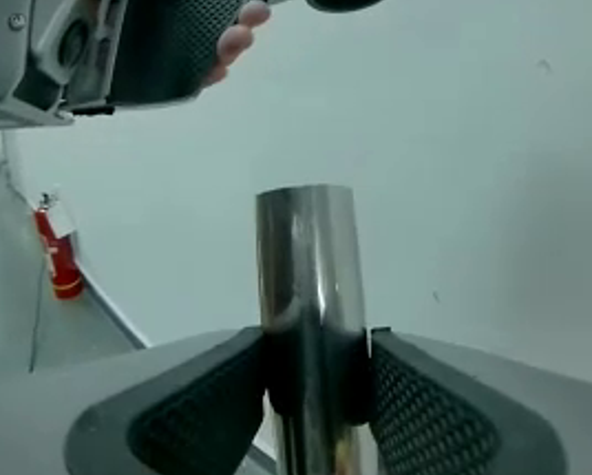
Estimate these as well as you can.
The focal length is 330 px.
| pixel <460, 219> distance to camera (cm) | 30.5 |
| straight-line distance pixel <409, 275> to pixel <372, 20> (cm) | 27.7 |
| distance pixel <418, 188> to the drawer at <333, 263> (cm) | not in frame |
